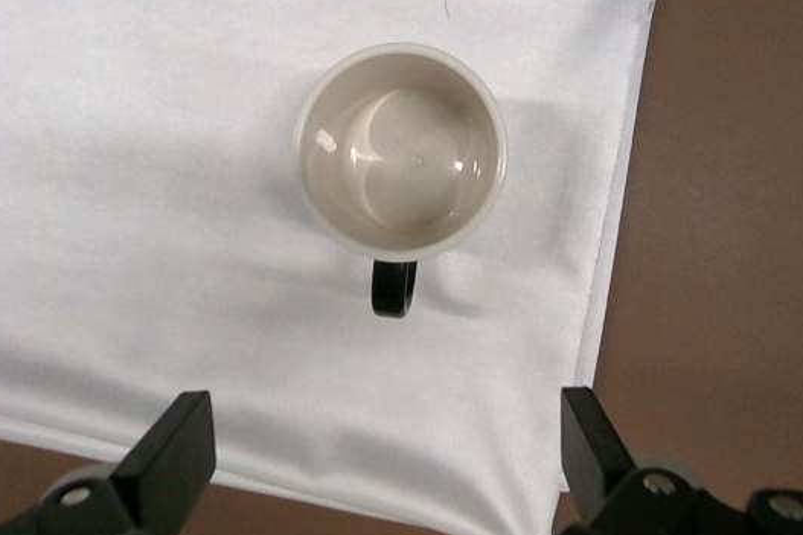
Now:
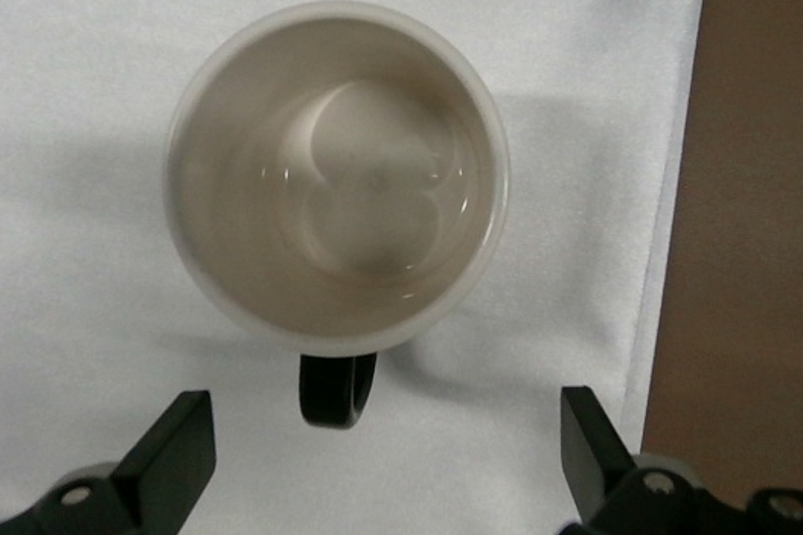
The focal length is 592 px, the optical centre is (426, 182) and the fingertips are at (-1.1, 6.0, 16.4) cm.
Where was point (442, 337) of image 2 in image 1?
[460, 272]
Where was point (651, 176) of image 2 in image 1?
[607, 158]
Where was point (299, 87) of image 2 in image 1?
[364, 93]
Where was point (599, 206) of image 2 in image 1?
[572, 178]
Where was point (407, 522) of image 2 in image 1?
[434, 401]
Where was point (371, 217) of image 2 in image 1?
[411, 184]
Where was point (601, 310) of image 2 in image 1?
[571, 250]
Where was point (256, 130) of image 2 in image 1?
[335, 121]
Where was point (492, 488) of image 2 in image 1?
[493, 377]
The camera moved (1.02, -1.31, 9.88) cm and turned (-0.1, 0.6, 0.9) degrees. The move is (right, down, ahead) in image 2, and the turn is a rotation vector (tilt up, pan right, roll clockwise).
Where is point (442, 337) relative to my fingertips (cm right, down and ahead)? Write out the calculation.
In image 1: (460, 272)
Lens distortion: small
With the camera's turn undone = (460, 272) rotated by (0.1, -0.6, -0.9) degrees = (455, 270)
Shift in y = 270 - 337 = -67 px
Pixels from centre = 270 - 182 = 88 px
Depth = (focal length * move down - pixels from centre * move ahead) / shift = (592 * (-1.31) - 88 * 9.88) / (-67) = (-775.52 - 869.44) / (-67) = -1644.96 / (-67) = 24.6 cm
Right of the camera = (x - centre x) * depth / focal length = (442 - 426) * 24.6 / 592 = 0.7 cm
Down from the camera = (y - centre y) * depth / focal length = (337 - 182) * 24.6 / 592 = 6.4 cm
From the fingertips = (right, down, depth) - fingertips = (0.7, 6.4, 24.6) - (-1.1, 6.0, 16.4) = (1.8, 0.4, 8.2) cm
Between the fingers? no
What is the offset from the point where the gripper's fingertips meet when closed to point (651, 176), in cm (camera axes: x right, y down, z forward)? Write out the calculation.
In image 1: (607, 158)
Lens distortion: small
With the camera's turn undone = (607, 158) rotated by (0.1, -0.6, -0.9) degrees = (600, 154)
Shift in x = 600 - 651 = -51 px
Pixels from centre = 600 - 426 = 174 px
Depth = (focal length * move right - pixels from centre * move ahead) / shift = (592 * 1.02 - 174 * 9.88) / (-51) = (603.84 - 1719.12) / (-51) = -1115.28 / (-51) = 21.9 cm
Right of the camera = (x - centre x) * depth / focal length = (651 - 426) * 21.9 / 592 = 8.3 cm
Down from the camera = (y - centre y) * depth / focal length = (176 - 182) * 21.9 / 592 = -0.2 cm
From the fingertips = (right, down, depth) - fingertips = (8.3, -0.2, 21.9) - (-1.1, 6.0, 16.4) = (9.4, -6.2, 5.5) cm
Between the fingers? no
